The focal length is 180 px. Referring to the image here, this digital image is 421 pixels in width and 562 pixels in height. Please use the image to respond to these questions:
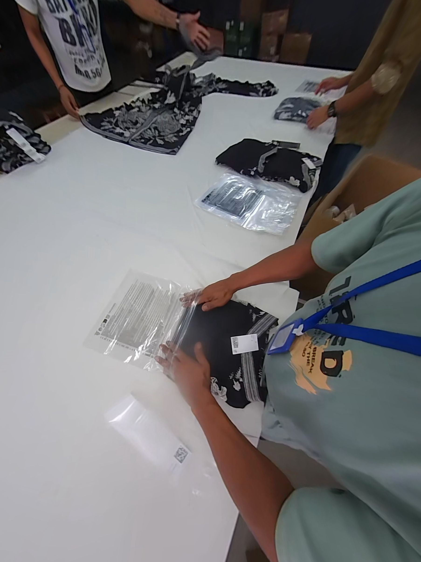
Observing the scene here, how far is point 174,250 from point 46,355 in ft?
2.101

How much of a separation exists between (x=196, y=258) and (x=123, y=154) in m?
0.885

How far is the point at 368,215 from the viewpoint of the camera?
26.6 cm

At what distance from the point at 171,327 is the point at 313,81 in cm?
229.9

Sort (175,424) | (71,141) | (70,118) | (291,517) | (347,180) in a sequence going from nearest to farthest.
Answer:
1. (291,517)
2. (175,424)
3. (347,180)
4. (71,141)
5. (70,118)

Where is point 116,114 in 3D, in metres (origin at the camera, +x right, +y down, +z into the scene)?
(-0.664, -1.184, 1.274)

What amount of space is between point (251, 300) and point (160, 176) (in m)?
0.839

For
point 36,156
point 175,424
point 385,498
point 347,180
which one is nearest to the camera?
point 385,498

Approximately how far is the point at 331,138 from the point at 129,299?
1.483 metres

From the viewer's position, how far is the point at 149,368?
0.510 m

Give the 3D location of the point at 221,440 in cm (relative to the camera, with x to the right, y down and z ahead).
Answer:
(1.8, 27.3, 30.8)

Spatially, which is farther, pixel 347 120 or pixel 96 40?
pixel 96 40

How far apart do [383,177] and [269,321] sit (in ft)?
2.614

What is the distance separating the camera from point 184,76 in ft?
4.486

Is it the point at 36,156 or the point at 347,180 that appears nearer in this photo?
the point at 347,180

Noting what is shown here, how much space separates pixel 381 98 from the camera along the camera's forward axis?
93.5 cm

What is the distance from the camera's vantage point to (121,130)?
45.42 inches

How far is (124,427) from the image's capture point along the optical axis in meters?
0.430

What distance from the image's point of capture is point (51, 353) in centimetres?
69.9

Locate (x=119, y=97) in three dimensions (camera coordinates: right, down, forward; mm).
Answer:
(-764, -1541, 1506)

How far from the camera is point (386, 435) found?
14.0cm

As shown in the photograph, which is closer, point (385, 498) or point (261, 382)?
point (385, 498)

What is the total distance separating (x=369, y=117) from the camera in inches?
39.79
